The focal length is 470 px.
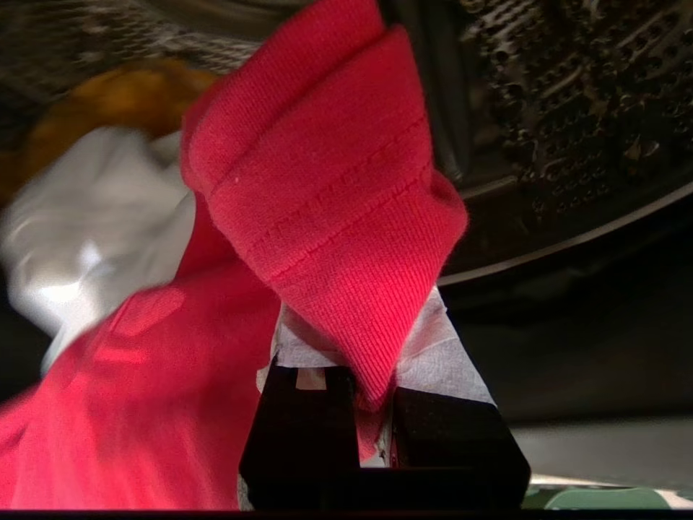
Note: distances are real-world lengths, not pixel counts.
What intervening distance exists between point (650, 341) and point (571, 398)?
5.0cm

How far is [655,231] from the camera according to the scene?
255 millimetres

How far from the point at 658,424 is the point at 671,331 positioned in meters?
0.045

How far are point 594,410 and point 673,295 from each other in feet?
0.233

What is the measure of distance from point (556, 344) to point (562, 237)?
66mm

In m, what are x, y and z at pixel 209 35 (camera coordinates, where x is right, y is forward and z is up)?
(-0.150, 0.502, 0.246)

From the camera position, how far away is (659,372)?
0.779 ft

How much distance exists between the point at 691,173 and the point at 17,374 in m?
0.369

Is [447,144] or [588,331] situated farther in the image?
[447,144]

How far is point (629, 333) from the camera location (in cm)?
25.3

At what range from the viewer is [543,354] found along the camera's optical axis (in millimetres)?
282

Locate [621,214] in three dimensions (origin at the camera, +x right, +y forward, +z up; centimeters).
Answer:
(15.3, 27.0, 2.5)

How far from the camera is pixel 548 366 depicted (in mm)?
278

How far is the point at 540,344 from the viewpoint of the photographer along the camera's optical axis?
0.936ft

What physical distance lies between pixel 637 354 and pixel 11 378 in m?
0.328

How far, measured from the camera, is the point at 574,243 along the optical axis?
28.9 cm

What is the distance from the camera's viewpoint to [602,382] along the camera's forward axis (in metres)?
0.256

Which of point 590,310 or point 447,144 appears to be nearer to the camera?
point 590,310

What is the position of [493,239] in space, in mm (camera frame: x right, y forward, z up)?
(101, 329, 14)

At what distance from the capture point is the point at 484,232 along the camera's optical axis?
0.341 metres
